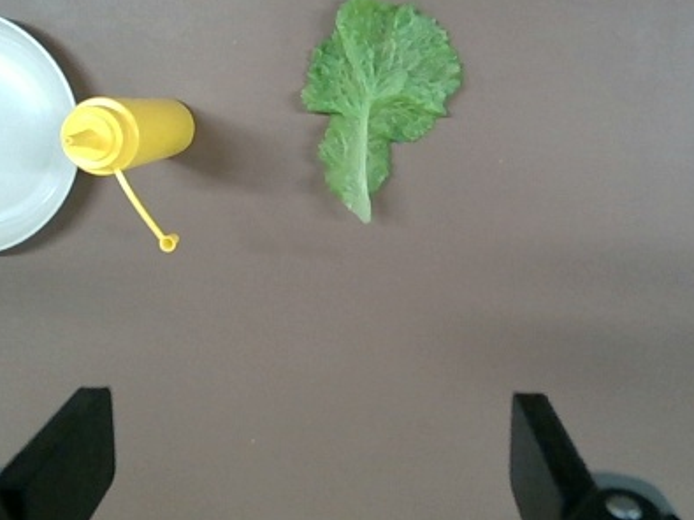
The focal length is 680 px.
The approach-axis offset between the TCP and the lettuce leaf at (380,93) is 37.4 cm.
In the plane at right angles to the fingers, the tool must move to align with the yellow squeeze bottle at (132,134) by 12.9 cm left and 4.6 cm up.
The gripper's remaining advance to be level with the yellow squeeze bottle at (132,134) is 26.5 cm.
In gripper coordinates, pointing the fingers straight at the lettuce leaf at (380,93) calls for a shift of 2.8 cm right and 6.8 cm up.
